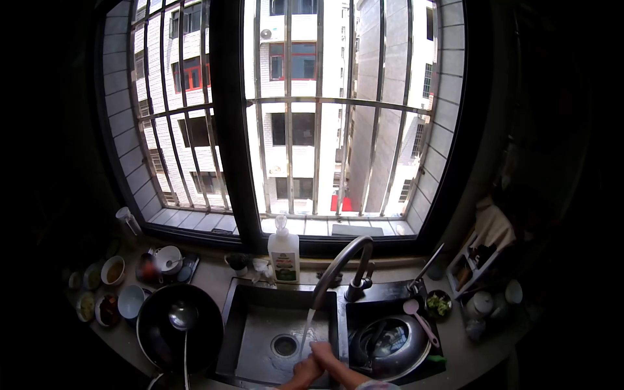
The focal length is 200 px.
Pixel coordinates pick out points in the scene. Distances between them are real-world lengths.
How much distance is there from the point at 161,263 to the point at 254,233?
457 mm

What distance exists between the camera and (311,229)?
33.87 inches

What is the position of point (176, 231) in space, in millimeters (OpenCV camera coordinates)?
(-589, 197, 759)

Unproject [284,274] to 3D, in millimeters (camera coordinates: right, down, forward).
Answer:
(-71, 284, 616)

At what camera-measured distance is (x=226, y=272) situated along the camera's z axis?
0.67 metres

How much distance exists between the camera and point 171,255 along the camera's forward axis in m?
0.65

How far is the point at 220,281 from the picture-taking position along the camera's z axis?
63.1cm

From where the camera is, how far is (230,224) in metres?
0.87

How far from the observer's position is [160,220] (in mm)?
842

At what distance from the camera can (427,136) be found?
69.2 cm

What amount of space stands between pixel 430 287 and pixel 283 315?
1.920 feet

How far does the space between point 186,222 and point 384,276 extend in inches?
37.33

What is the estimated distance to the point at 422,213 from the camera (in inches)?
30.61

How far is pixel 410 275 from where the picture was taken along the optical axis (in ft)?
2.14

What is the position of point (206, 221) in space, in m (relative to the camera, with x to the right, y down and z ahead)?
(-0.484, 0.163, 0.889)
